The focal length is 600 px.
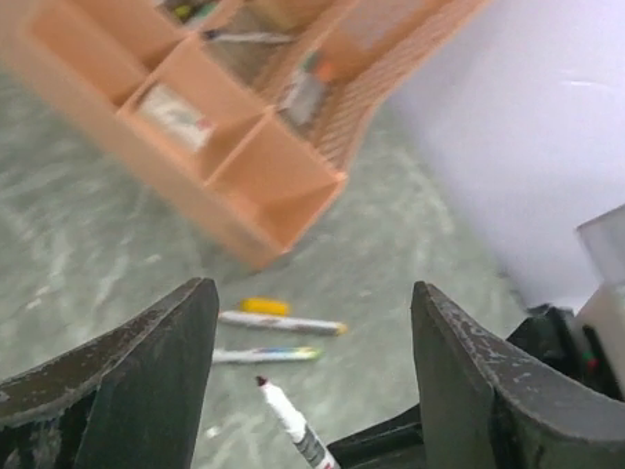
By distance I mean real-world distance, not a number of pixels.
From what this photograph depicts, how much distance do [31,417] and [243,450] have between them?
1.265 feet

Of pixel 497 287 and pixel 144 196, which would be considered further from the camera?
pixel 497 287

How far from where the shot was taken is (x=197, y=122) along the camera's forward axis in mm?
474

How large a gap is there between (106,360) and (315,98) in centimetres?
58.6

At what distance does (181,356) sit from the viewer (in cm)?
11.7

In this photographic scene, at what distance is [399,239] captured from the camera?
66.8 centimetres

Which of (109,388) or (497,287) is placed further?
(497,287)

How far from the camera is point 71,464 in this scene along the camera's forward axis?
7.1 centimetres

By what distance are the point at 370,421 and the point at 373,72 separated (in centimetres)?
37.1

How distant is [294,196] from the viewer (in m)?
0.515

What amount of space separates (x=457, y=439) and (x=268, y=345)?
397 millimetres

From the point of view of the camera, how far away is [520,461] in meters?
0.061

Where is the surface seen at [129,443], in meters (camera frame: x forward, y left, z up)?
(0.089, 0.027, -0.031)

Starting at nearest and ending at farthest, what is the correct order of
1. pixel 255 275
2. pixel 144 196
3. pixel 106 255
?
pixel 106 255 < pixel 144 196 < pixel 255 275

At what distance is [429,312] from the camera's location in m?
0.118

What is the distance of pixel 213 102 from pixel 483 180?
468mm

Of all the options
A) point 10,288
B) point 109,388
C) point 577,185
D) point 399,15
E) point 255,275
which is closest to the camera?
point 109,388

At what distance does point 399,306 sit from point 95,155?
33.0 cm

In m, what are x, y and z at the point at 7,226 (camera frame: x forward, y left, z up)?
(0.385, 0.193, 0.005)

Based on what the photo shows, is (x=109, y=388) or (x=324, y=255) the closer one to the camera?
(x=109, y=388)

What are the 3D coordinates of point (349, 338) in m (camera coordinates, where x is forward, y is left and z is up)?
(0.546, -0.035, -0.095)

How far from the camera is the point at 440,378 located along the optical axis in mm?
106

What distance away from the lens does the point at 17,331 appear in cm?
36.2
